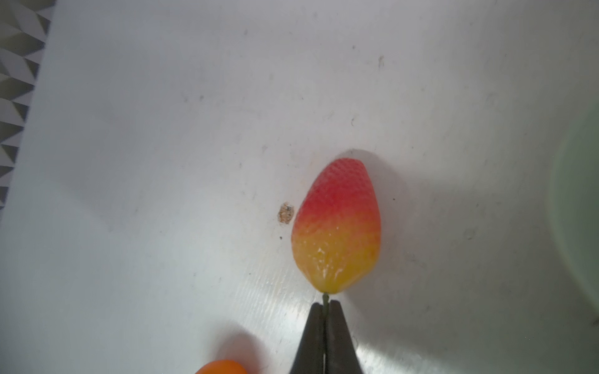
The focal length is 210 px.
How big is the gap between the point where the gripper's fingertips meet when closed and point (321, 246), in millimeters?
31

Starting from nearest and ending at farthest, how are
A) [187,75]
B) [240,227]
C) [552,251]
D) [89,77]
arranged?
[552,251], [240,227], [187,75], [89,77]

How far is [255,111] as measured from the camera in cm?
13.3

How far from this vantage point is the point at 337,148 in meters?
0.114

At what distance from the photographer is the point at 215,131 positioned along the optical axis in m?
0.142

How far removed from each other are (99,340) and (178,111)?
0.173m

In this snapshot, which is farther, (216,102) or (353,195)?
(216,102)

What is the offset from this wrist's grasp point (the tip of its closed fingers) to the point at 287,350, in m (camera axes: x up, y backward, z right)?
(-0.031, -0.020, -0.014)

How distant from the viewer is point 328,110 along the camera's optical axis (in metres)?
0.118

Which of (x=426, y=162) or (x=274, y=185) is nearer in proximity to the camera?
(x=426, y=162)

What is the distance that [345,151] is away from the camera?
11.3cm

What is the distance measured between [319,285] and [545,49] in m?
0.137

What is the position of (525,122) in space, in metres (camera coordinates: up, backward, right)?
(0.028, -0.092, 0.097)

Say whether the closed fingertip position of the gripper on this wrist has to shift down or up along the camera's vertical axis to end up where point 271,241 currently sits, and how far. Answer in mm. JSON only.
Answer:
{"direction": "up", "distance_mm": 23}

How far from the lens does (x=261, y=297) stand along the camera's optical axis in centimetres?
12.1

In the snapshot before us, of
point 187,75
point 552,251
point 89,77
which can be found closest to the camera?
point 552,251

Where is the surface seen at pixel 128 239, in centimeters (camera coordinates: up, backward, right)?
(-3.5, -15.8, -13.3)

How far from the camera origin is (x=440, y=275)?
0.097 m

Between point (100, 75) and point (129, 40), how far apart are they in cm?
4.0

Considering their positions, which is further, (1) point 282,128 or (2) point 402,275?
(1) point 282,128

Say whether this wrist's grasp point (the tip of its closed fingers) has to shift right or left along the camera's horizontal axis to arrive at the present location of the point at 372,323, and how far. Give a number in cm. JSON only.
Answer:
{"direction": "right", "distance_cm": 2.9}

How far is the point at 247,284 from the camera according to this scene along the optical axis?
124mm

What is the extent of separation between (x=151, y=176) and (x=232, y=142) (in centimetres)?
7.4

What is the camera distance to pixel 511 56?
0.313 ft

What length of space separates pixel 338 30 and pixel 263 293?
0.148 metres

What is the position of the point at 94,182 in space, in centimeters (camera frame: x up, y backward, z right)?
(0.6, -17.5, -17.5)

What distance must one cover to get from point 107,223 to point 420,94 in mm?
233
